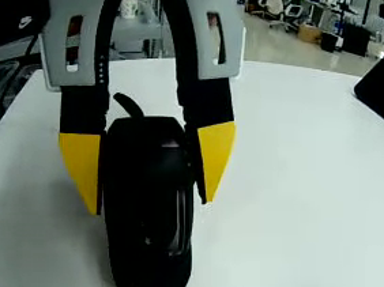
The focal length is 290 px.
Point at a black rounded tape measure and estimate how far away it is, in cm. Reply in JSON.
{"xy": [147, 195], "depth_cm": 12.7}
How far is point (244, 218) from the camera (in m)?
0.208
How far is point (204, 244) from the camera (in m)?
0.191
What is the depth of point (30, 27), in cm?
81.7
